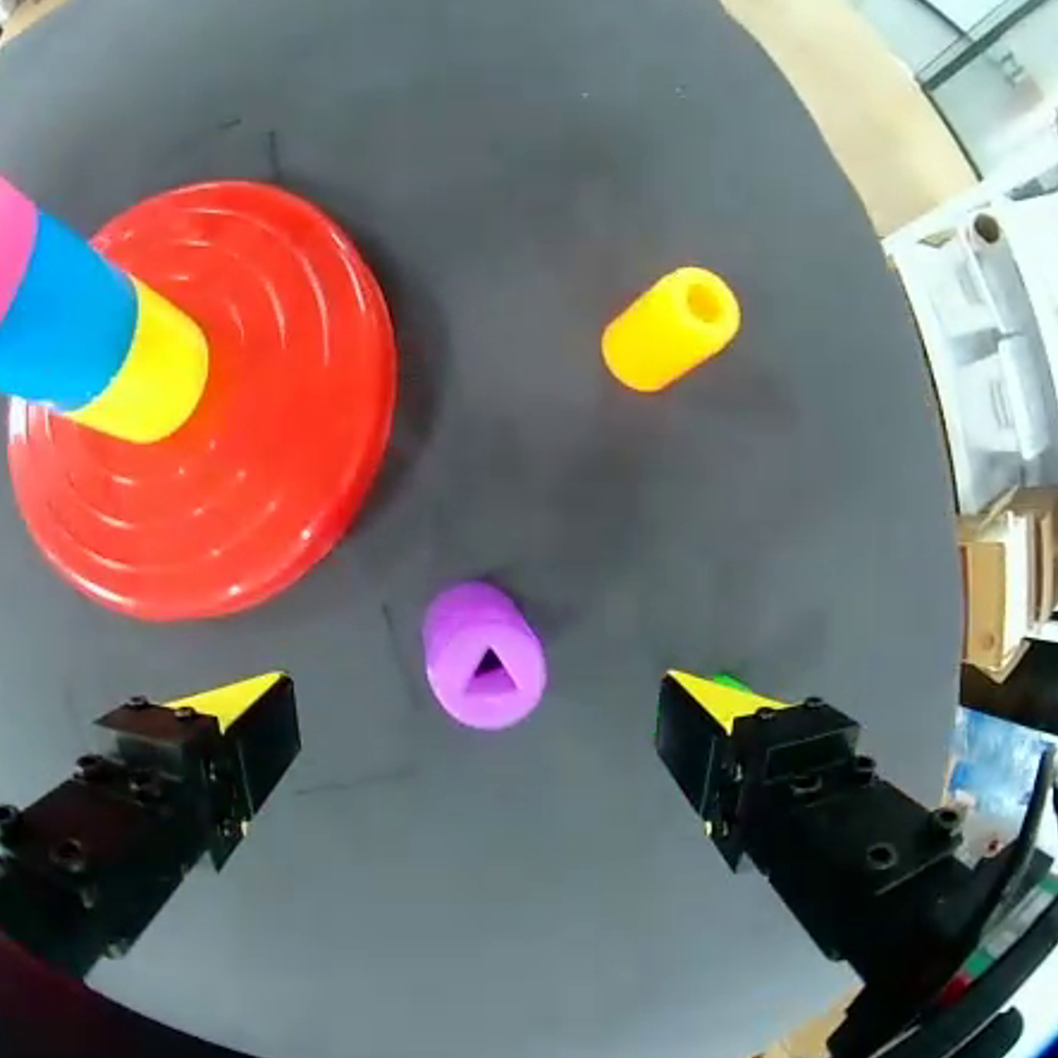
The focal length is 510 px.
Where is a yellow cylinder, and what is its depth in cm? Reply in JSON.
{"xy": [679, 323], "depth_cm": 13.9}
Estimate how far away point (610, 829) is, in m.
0.184
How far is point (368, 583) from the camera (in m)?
0.175
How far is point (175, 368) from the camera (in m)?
0.126
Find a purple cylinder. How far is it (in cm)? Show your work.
Pixel: (483, 650)
Edge pixels: (431, 681), (531, 631)
Size in the image = sqrt((531 - 431)^2 + (681 - 631)^2) = 112 px
Real size ≈ 3.0 cm
Distance from the camera = focal length * real size / size in the image = 510 * 3.0 / 112 = 13.7 cm
